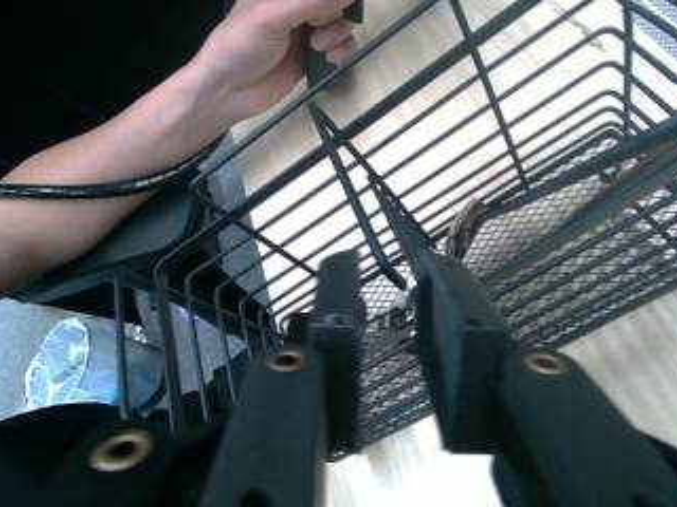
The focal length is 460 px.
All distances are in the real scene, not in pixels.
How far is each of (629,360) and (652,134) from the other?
12.4cm

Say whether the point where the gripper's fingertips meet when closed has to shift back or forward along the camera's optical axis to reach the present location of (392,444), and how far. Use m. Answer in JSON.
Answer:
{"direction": "forward", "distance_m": 0.135}

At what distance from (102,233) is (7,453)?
0.558 feet

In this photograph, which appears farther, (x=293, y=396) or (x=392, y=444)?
(x=392, y=444)

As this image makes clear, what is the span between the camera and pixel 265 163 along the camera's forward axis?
1.282ft

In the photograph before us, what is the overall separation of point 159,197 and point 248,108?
0.111 meters

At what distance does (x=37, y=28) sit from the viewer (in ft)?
3.264

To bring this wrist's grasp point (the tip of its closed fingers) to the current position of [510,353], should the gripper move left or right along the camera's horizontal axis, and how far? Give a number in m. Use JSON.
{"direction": "right", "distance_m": 0.018}

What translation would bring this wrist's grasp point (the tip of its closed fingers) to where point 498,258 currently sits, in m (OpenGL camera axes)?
(0.078, 0.004, -0.140)

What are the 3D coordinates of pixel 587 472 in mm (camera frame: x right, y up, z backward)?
(27, -24, -49)

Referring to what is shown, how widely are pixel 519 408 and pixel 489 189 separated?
8.89 inches

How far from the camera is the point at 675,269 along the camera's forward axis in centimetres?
19.0

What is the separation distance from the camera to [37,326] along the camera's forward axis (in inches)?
68.30

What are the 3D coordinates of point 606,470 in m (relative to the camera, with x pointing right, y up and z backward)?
(0.029, -0.024, -0.049)

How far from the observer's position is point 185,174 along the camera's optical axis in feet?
1.206

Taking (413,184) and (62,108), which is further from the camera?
(62,108)

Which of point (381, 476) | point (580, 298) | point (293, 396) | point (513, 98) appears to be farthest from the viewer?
point (513, 98)

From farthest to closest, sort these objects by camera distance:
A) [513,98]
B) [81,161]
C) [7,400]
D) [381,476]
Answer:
[7,400]
[81,161]
[513,98]
[381,476]

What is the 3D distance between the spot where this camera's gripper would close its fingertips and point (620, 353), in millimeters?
159

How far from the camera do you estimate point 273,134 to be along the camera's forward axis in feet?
1.308

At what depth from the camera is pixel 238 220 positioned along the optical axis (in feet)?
0.605

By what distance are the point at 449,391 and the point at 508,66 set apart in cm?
28.0

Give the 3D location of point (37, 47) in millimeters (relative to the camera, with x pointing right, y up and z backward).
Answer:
(-668, 457, -1015)

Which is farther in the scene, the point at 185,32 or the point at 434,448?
the point at 185,32

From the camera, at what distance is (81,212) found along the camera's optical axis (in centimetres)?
36.4

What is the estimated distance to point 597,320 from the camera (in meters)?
0.192

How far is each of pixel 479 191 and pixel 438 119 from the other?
0.222ft
